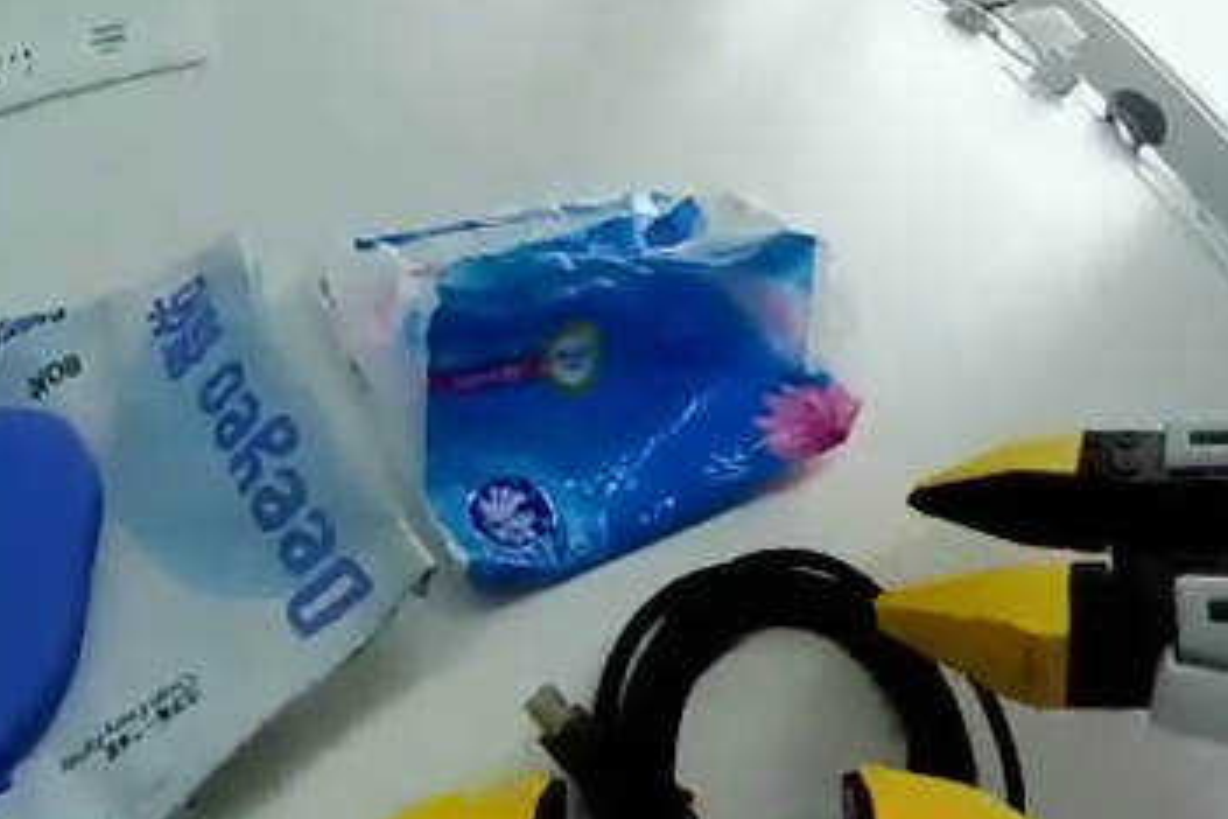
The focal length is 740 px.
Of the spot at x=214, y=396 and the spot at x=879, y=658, the spot at x=214, y=396 is higher.
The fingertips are 0.029 m off the table.
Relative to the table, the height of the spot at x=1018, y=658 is 0.054 m.
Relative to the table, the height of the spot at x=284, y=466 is 0.028 m.
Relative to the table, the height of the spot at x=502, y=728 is 0.000 m.
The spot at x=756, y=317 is 0.021 m above the table.
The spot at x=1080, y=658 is 0.065 m above the table.
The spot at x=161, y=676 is 0.015 m above the table.
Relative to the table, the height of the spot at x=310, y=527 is 0.027 m.
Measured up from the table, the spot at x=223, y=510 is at 0.020 m.
